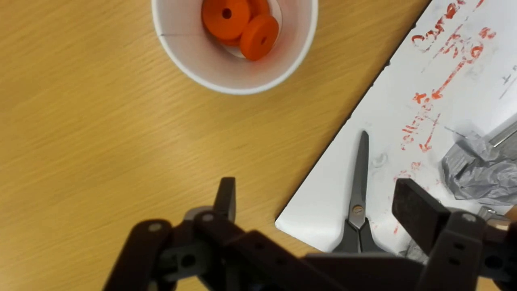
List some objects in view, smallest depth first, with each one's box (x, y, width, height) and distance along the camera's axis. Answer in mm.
- white cup: [151, 0, 167, 95]; 181 mm
- orange disc: [240, 14, 39, 47]; 238 mm
- orange disc: [218, 38, 22, 9]; 248 mm
- whiteboard: [275, 0, 242, 252]; 262 mm
- crumpled silver tape: [441, 133, 76, 72]; 289 mm
- black scissors: [332, 131, 53, 122]; 315 mm

